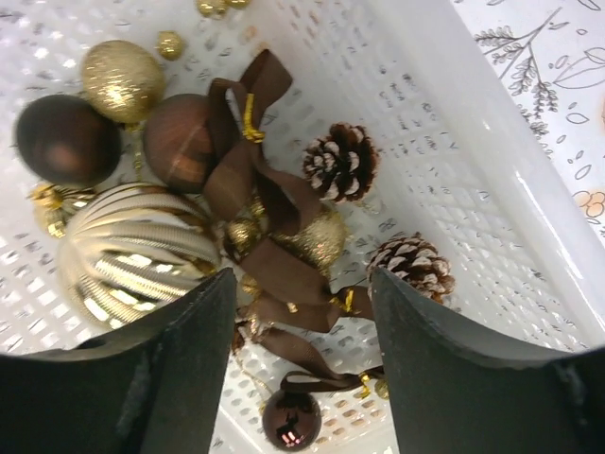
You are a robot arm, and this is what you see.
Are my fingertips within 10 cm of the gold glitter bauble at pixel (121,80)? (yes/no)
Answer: No
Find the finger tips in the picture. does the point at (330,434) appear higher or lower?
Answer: In the picture, the point at (330,434) appears lower than the finger tips.
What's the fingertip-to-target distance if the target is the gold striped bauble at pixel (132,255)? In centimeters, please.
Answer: The gap is 7.2 cm.
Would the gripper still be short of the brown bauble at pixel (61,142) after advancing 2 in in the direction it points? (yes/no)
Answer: Yes
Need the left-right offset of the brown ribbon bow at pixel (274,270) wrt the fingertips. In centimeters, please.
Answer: Best guess: 1.3 cm to the left.
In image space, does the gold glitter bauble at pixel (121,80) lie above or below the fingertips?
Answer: In the photo, the gold glitter bauble at pixel (121,80) is above the fingertips.
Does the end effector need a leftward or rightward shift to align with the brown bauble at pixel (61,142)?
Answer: The brown bauble at pixel (61,142)? left.
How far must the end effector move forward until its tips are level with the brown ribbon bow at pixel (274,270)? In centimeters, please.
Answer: Estimated 1.8 cm.
